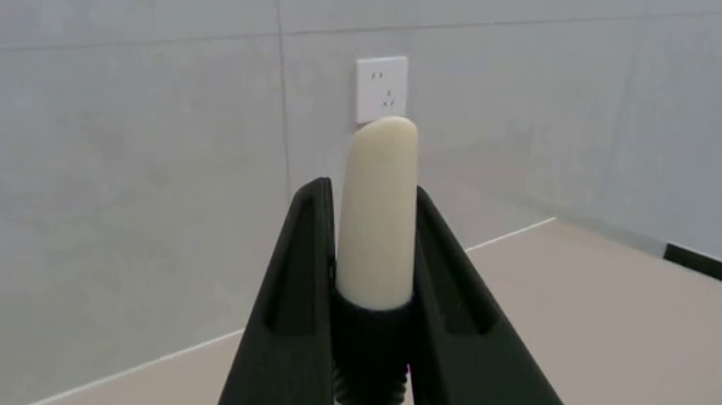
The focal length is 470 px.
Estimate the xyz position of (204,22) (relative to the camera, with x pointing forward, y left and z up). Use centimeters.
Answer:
(40.1, 13.6, 15.5)

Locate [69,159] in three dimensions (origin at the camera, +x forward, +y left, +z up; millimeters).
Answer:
(379, 246, 36)

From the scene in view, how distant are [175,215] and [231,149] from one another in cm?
8.5

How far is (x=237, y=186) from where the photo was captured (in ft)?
1.554

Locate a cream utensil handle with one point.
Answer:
(380, 198)

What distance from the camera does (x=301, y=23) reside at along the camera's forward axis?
45.1 cm

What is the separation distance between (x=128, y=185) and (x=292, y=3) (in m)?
0.226

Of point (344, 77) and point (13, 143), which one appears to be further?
point (344, 77)

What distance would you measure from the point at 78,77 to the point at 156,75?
0.061 metres

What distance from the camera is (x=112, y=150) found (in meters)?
0.396

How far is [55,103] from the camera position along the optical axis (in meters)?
0.359

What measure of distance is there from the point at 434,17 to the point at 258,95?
222 millimetres

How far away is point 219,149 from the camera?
1.477ft

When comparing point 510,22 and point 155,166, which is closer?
point 155,166

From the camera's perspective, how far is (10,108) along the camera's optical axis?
0.344 meters

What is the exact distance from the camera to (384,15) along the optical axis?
498 millimetres

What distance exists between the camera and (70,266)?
41.2cm

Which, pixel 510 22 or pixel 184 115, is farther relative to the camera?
pixel 510 22
